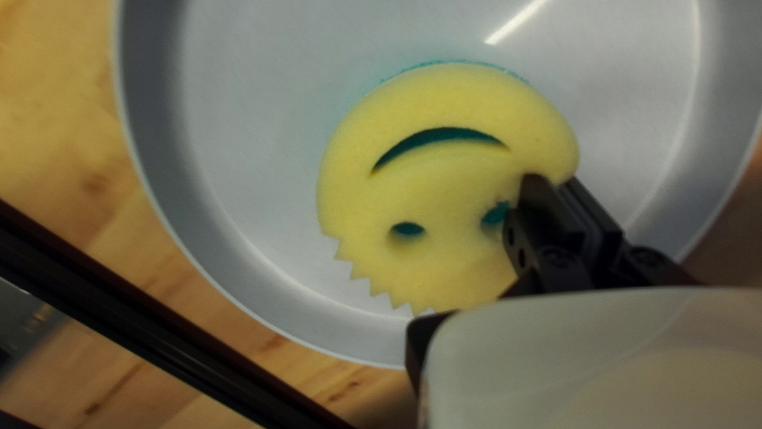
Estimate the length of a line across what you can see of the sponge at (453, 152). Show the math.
Physical span ≈ 10.0 cm
Edges: (374, 295), (499, 70)
Apparent span = √((499 − 374)² + (295 − 70)²) = 257 px
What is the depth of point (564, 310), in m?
0.075
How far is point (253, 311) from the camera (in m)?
0.206
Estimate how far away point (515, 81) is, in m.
0.134
